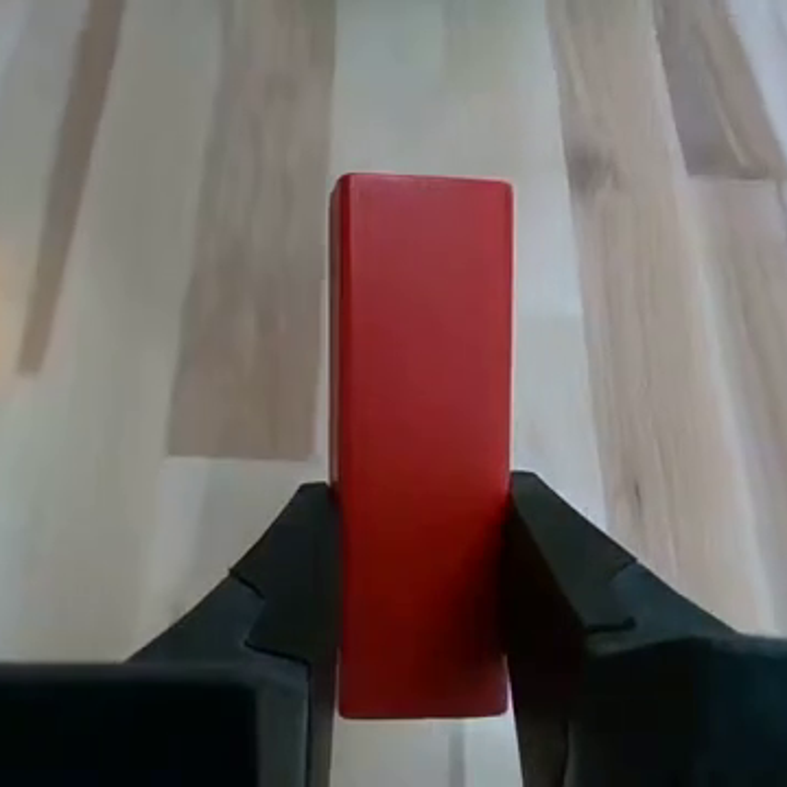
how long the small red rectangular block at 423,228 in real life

7.5 cm

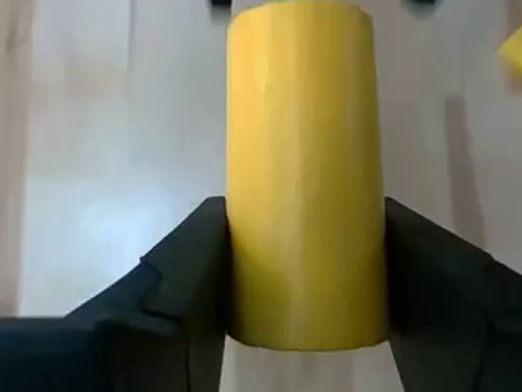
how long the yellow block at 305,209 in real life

5.9 cm

